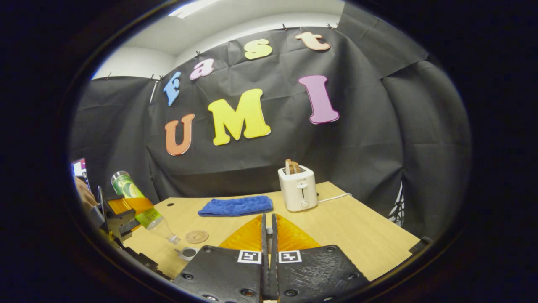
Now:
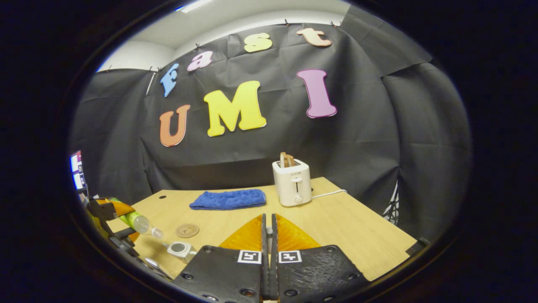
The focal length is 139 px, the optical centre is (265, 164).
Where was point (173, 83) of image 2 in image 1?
[176, 92]
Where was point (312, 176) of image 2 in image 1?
[317, 182]
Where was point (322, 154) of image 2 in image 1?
[326, 159]
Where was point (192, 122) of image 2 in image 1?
[197, 131]
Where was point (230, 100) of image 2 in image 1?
[234, 109]
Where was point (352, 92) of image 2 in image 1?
[353, 96]
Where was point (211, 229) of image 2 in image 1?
[220, 235]
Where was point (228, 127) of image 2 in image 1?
[233, 135]
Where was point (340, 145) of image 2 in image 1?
[343, 150]
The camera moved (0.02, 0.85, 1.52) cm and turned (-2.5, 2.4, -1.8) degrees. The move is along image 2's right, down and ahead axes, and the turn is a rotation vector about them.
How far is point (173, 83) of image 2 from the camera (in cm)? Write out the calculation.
Same point in image 1: (176, 92)
Lens distortion: too large to triangulate
Depth by eye ≈ 72.5 cm
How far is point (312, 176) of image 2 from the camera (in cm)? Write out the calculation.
Same point in image 1: (317, 182)
Lens distortion: small
Corrected for the turn = (317, 182) rotated by (2.5, -2.4, 1.8) degrees = (310, 177)
Shift in x = 310 − 312 = -2 px, too small to triangulate
Depth by eye ≈ 69.3 cm
